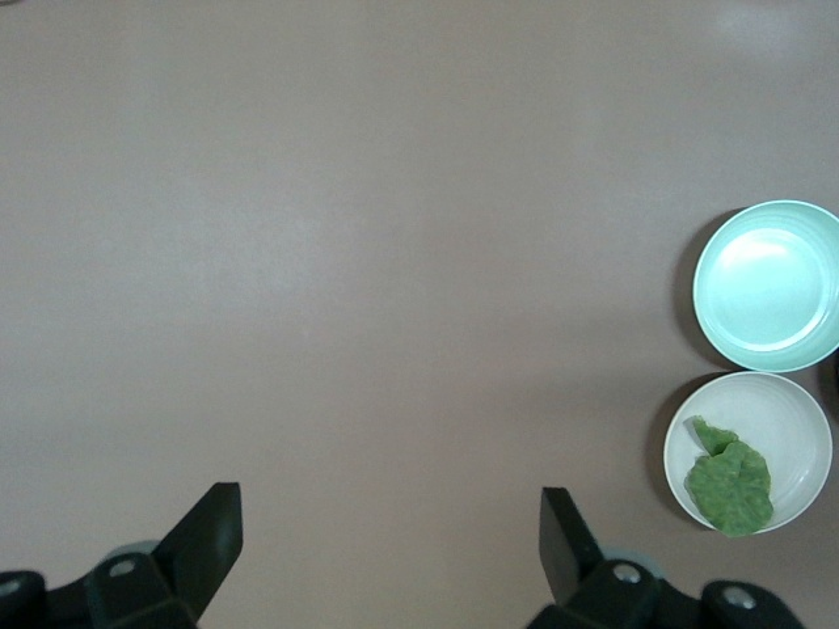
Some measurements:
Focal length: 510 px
Determine the physical width of the dark green lettuce. I need it in centimeters.
9.9 cm

depth from camera for the beige-pink plate seen at 788,408
I need it in centimeters.
60.1 cm

